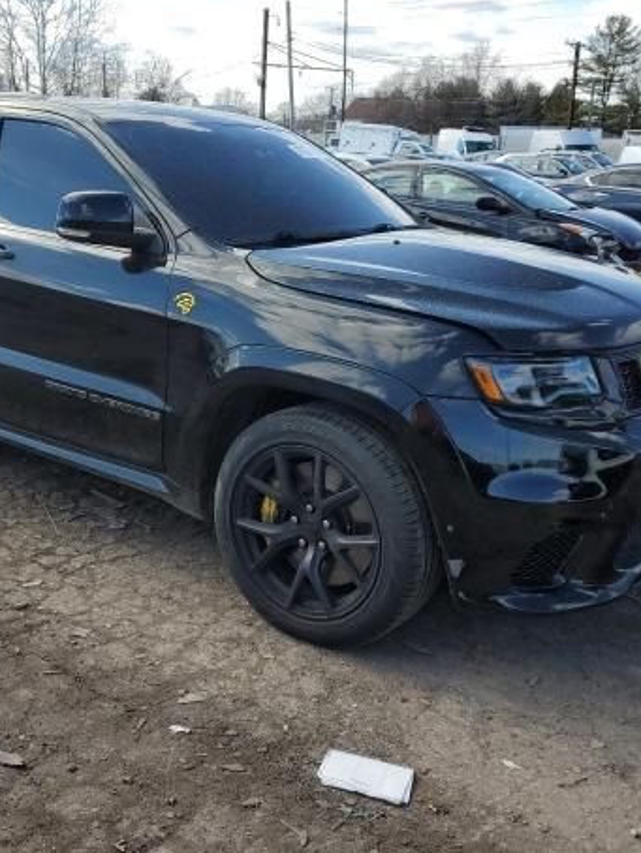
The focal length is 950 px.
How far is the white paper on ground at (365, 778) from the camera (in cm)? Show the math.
Endpoints: (319, 765), (412, 789)
Physical size: about 26.7 cm
Size in pixels = sqrt((412 - 319)^2 + (789 - 765)^2) = 96 px
Depth = focal length * physical size / size in pixels = 950 * 26.7 / 96 = 264.2 cm
